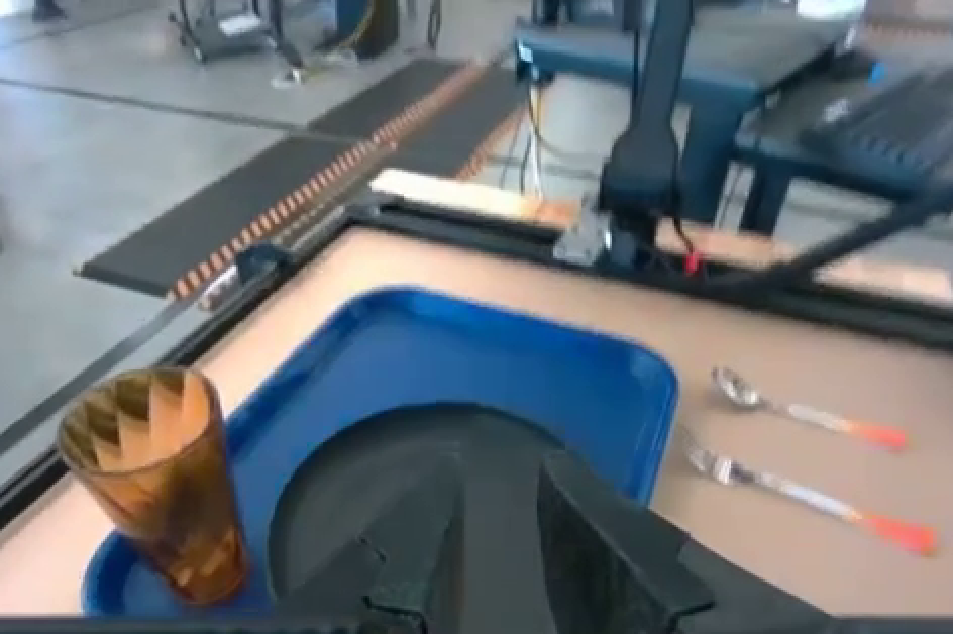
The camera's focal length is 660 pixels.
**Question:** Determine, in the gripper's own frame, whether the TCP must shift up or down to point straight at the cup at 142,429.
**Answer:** Down.

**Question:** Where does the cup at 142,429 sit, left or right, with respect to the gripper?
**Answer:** Left.

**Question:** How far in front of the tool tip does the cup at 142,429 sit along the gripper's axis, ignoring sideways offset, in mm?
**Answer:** About 281 mm.

